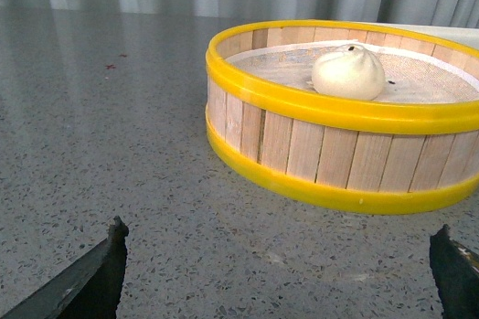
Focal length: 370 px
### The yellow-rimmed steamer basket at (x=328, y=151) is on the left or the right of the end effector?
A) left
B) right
B

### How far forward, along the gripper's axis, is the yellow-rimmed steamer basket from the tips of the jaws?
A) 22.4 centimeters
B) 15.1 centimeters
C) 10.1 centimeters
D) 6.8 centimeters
C

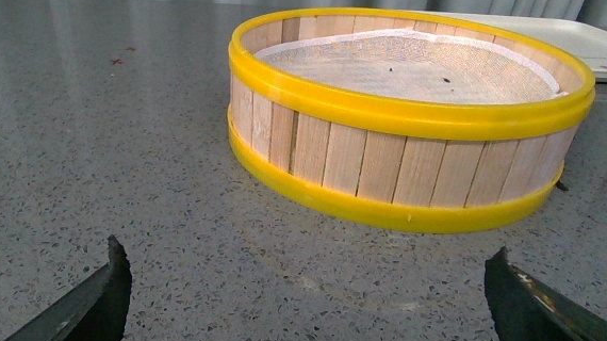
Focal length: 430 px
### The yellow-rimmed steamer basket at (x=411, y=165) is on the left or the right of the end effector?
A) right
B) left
A

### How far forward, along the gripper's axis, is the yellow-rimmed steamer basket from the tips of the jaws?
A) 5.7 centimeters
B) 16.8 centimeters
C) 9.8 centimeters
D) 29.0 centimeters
C

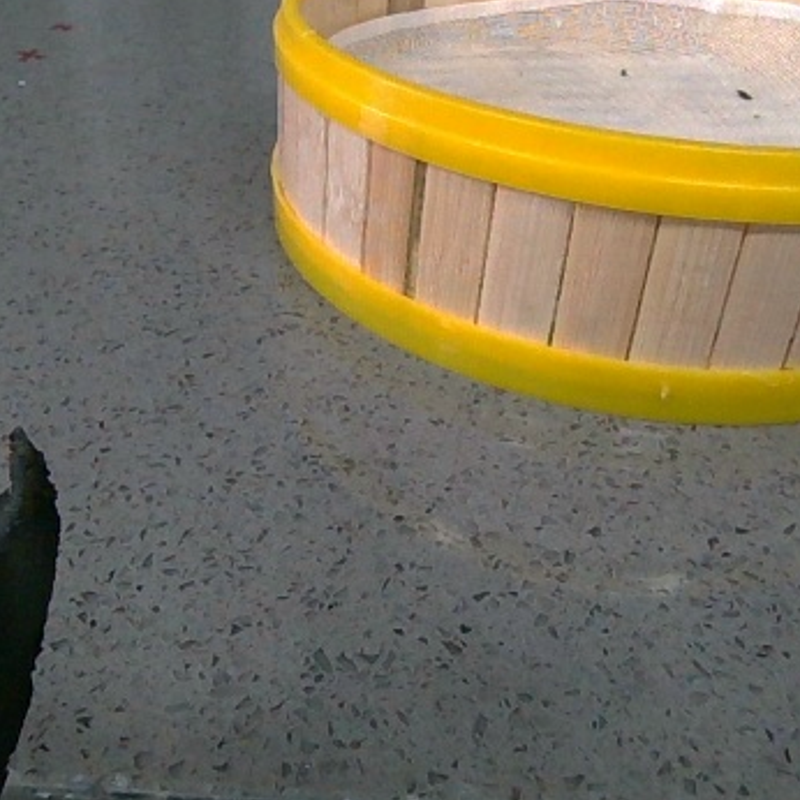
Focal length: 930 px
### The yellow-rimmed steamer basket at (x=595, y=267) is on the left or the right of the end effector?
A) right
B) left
A

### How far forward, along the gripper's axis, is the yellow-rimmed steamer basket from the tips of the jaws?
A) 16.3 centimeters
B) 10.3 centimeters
B

